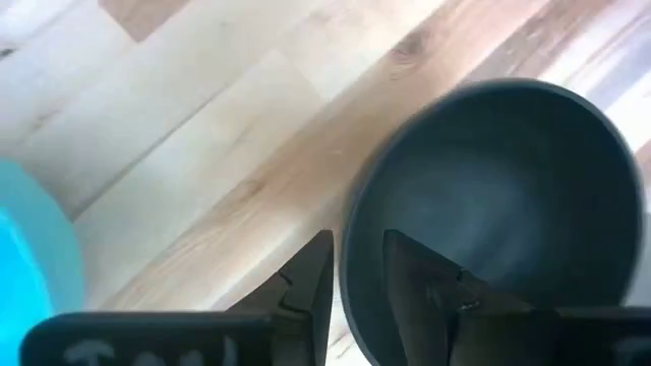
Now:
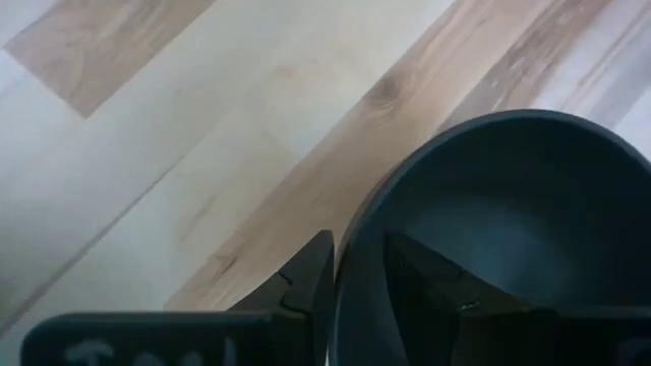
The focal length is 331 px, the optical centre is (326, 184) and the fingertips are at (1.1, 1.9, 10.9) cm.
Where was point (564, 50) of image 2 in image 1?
[581, 25]
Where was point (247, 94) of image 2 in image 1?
[285, 36]
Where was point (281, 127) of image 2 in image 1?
[312, 71]
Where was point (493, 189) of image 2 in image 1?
[495, 147]
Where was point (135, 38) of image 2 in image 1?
out of view
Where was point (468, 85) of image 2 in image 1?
[486, 50]
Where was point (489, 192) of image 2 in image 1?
[491, 149]
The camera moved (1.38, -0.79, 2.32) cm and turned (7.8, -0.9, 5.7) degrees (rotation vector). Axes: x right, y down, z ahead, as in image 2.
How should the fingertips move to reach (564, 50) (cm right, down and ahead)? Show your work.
Same point in image 1: (581, 25)
Lens distortion: small
Without the rotation = (581, 25) rotated by (-7.8, 0.9, -5.7) degrees = (560, 53)
Shift in x = 560 − 564 = -4 px, too small to triangulate
Depth ≈ 20.8 cm
Right of the camera ≈ 15.1 cm
Down from the camera ≈ -8.5 cm
From the fingertips = (right, down, depth) − fingertips = (15.1, -8.5, 20.8) − (1.1, 1.9, 10.9) = (14.0, -10.4, 9.9) cm
Between the fingers? no
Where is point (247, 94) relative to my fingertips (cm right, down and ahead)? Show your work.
Same point in image 1: (285, 36)
Lens distortion: small
Without the rotation = (285, 36) rotated by (-7.8, 0.9, -5.7) degrees = (281, 92)
Shift in x = 281 − 247 = 34 px
Pixels from centre = 281 − 326 = -45 px
Depth = (focal length × move right − pixels from centre × move ahead) ÷ shift = (331 × 1.38 − (-45) × 2.32) ÷ 34 = (456.78 − (-104.4)) ÷ 34 = 561.18 ÷ 34 = 16.5 cm
Right of the camera = (x − centre x) × depth ÷ focal length = (247 − 326) × 16.5 ÷ 331 = -3.9 cm
Down from the camera = (y − centre y) × depth ÷ focal length = (94 − 184) × 16.5 ÷ 331 = -4.5 cm
From the fingertips = (right, down, depth) − fingertips = (-3.9, -4.5, 16.5) − (1.1, 1.9, 10.9) = (-5.0, -6.4, 5.6) cm
Between the fingers? no
